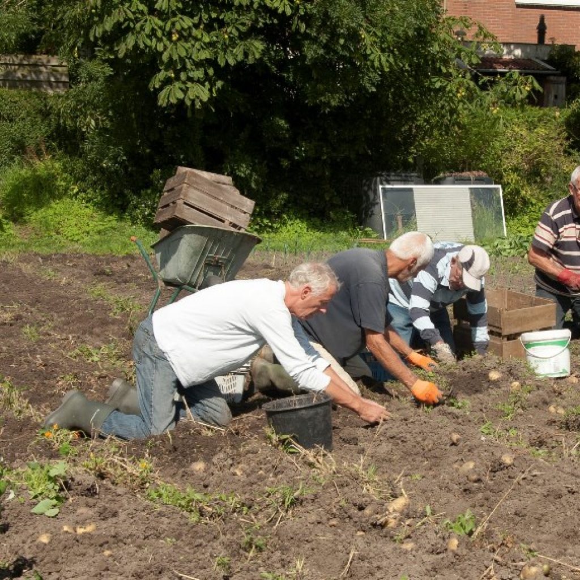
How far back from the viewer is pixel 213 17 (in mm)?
13891

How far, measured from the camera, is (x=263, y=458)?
546cm

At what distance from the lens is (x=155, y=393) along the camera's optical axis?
600 cm

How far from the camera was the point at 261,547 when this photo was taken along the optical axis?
4.57 m

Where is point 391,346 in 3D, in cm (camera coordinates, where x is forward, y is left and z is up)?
(695, -71, -40)

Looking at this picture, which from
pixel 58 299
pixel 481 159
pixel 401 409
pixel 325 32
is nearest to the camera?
pixel 401 409

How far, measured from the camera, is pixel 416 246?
6512 millimetres

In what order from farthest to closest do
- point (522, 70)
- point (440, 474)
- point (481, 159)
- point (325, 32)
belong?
point (522, 70) → point (481, 159) → point (325, 32) → point (440, 474)

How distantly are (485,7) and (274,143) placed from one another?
12463 mm

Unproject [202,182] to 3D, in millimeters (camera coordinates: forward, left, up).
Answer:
(8281, 734, 900)

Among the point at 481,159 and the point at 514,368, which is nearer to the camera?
the point at 514,368

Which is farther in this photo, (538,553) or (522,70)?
(522,70)

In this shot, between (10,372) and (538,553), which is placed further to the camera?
(10,372)

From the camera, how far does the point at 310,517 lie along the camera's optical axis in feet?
15.9

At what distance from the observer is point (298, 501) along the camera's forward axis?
498 cm

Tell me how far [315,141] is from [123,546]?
12.1 metres

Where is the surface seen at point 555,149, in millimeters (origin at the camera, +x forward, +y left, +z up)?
(18453, -4968, 2619)

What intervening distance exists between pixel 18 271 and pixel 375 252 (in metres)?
6.48

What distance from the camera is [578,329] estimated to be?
8.98 m

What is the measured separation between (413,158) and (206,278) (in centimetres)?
1067

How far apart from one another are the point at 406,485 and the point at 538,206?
43.9ft

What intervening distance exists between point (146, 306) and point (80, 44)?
22.4ft

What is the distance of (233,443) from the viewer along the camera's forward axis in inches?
228
